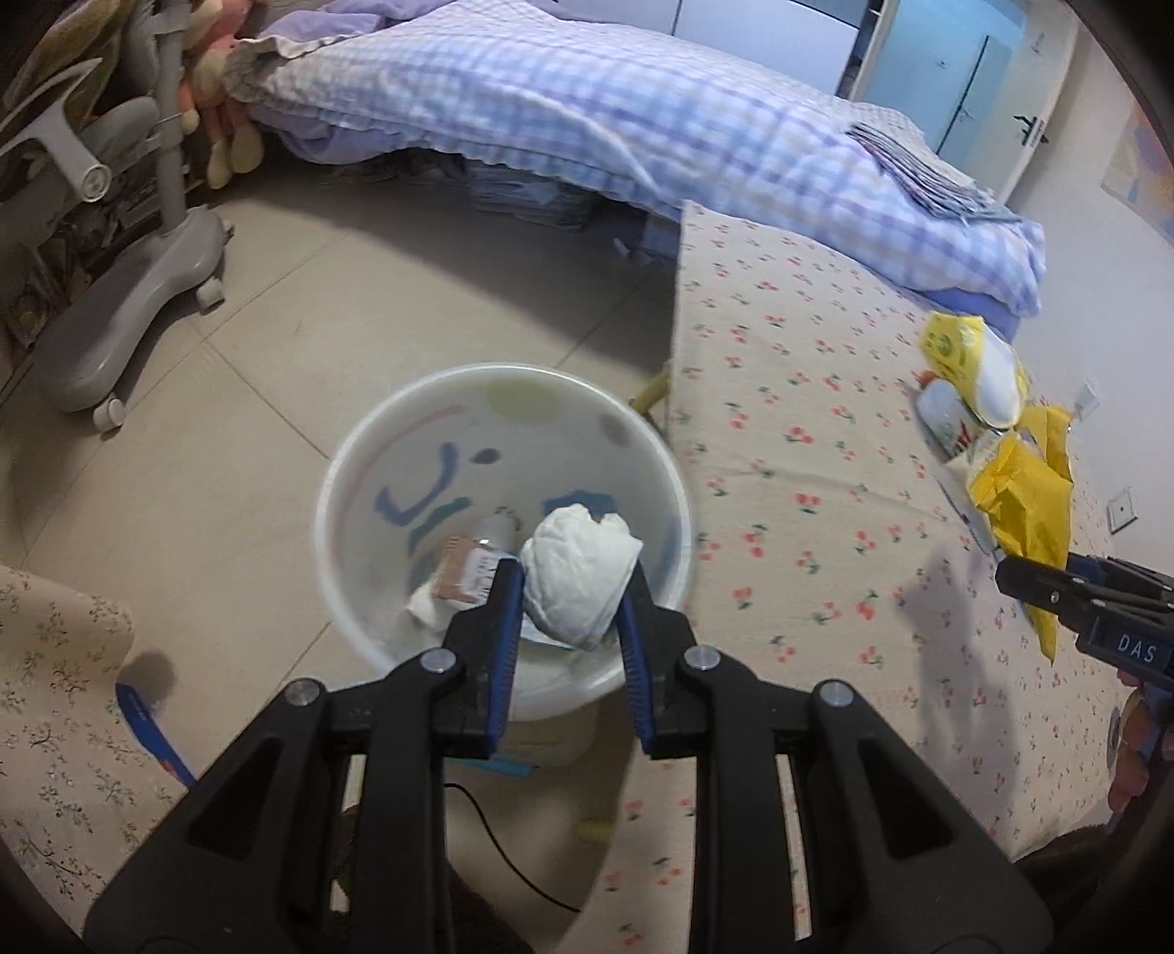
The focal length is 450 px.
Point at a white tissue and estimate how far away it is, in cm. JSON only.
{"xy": [577, 561], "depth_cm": 11.3}
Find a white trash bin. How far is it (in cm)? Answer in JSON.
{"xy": [470, 442], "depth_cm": 29.5}
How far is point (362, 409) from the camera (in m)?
0.584
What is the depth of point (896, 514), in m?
0.223
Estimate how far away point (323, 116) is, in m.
0.629
